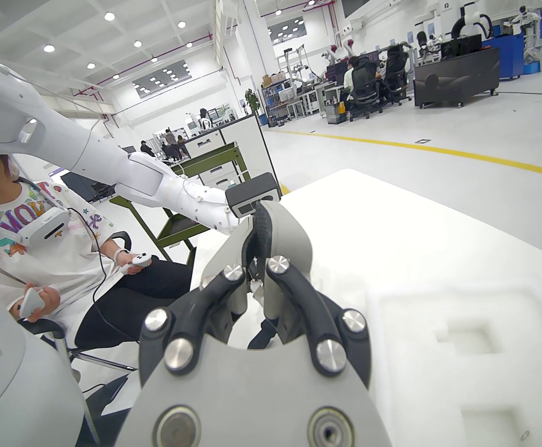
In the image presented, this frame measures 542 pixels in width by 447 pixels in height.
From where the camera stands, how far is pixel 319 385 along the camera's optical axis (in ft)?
0.171

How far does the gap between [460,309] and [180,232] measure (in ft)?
3.722

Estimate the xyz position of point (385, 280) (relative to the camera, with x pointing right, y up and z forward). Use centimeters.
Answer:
(20.3, -10.4, 32.2)

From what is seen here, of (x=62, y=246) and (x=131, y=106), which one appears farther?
(x=131, y=106)

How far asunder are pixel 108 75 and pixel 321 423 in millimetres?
7258

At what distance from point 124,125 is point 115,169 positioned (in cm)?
630.9

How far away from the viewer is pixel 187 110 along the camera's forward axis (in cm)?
536.9

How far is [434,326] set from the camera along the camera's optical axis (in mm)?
215

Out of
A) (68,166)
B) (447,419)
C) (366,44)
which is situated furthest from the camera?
(366,44)

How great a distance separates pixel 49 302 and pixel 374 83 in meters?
4.633

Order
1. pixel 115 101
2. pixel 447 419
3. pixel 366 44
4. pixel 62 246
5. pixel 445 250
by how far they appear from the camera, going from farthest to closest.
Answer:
pixel 115 101
pixel 366 44
pixel 62 246
pixel 445 250
pixel 447 419

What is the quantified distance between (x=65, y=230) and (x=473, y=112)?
3.840 m

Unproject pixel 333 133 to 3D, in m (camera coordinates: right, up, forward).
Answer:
(1.270, 1.443, 3.494)

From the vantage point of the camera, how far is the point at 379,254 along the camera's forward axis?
0.368 metres

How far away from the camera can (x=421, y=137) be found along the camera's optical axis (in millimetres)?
2166

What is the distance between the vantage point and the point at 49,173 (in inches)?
147.05

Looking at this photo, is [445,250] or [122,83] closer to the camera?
[445,250]

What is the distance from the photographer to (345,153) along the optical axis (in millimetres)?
2600

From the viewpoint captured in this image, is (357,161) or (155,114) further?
(155,114)

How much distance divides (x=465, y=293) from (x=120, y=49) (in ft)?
21.731

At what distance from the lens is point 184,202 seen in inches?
17.72

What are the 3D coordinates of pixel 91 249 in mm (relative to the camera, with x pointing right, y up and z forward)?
(-614, -120, 720)

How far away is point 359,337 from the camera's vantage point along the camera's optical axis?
0.213 feet
